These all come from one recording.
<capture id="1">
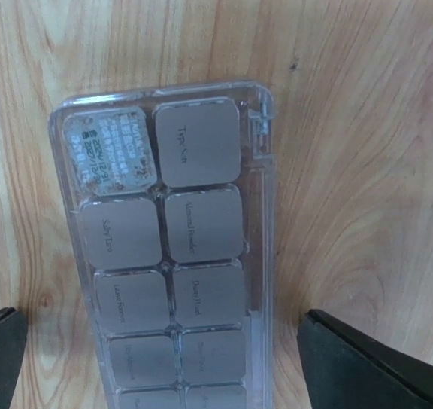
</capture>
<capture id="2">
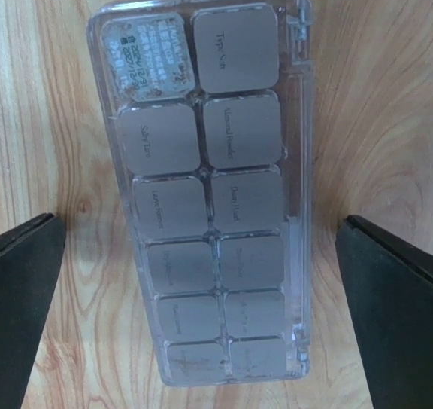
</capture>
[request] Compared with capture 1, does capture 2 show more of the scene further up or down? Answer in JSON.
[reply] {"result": "down"}
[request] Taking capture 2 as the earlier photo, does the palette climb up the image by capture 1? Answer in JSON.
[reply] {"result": "no"}
